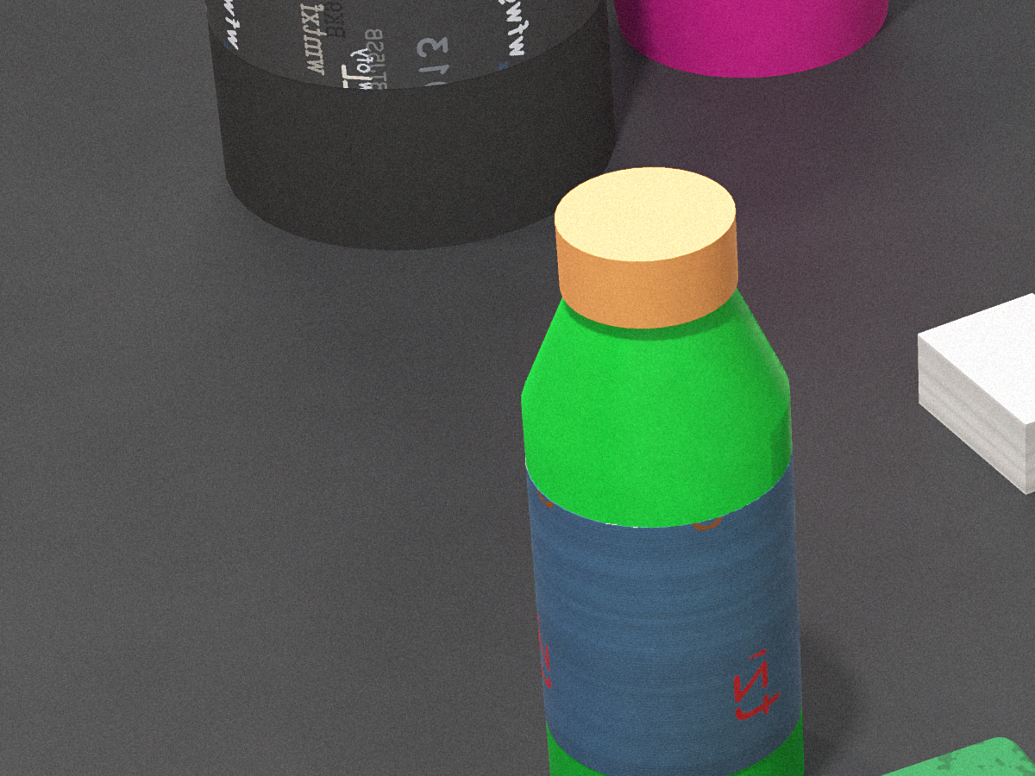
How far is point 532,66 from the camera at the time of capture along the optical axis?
931 millimetres

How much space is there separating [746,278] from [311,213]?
0.096 m

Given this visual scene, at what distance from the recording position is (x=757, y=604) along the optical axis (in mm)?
747

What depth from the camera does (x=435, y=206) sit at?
0.939 meters

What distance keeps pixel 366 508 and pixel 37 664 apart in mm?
76

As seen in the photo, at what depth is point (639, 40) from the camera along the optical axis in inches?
39.70

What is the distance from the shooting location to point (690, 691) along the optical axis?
2.461ft

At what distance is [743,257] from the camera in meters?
0.933

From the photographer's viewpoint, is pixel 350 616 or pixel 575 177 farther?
pixel 575 177

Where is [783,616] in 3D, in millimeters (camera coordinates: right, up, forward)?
(46, -39, 755)

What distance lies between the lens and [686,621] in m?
0.742

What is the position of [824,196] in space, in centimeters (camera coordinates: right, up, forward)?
(6.7, 4.2, 95.2)

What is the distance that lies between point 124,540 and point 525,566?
8.1 cm

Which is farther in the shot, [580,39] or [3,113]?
[3,113]

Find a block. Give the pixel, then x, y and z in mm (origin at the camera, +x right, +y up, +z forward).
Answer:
[986,384], at (92, 1, 856)

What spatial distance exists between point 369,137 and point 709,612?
0.219m

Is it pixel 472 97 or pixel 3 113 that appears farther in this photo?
pixel 3 113

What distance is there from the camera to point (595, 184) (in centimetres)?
73.3
